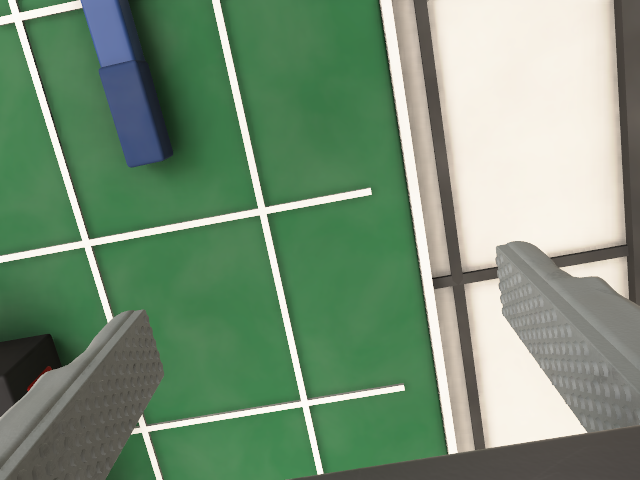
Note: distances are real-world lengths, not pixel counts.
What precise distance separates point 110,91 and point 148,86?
0.018 m

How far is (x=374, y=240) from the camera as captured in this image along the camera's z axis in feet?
1.060

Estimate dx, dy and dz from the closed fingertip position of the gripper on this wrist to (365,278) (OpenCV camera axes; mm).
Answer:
(25, -1, 145)

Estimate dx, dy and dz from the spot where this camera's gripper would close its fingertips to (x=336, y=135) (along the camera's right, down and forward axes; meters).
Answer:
(0.008, -0.078, 0.123)

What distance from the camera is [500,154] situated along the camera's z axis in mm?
314

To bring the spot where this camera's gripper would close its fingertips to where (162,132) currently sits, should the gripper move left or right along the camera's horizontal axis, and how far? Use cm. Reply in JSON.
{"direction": "left", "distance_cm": 8.2}

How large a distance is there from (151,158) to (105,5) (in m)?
0.074

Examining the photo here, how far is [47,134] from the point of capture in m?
0.310

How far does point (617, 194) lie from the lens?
319 mm

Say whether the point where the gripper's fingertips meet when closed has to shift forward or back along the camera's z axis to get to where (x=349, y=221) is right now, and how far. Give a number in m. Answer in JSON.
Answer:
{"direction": "forward", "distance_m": 0.136}

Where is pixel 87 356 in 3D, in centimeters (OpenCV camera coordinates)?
(-6.1, 3.1, 15.3)

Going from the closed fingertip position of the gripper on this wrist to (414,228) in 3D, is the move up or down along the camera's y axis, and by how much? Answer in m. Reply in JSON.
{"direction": "up", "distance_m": 0.029}

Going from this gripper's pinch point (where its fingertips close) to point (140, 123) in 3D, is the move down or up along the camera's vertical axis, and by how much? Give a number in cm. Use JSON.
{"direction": "up", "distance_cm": 8.0}

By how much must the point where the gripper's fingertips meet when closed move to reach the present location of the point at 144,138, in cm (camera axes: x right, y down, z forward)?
(-8.9, -7.3, 10.5)

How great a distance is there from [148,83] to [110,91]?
19mm

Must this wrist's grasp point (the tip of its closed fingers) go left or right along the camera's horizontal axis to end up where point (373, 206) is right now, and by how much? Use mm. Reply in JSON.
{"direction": "right", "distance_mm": 28}

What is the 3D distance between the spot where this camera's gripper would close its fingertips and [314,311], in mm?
152

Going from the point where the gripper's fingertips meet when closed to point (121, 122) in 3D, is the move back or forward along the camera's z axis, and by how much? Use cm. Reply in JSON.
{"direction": "forward", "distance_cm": 10.3}

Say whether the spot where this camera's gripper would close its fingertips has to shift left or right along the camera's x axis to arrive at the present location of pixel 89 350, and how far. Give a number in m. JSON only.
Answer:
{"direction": "left", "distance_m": 0.064}

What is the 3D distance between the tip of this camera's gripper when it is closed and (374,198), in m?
0.143
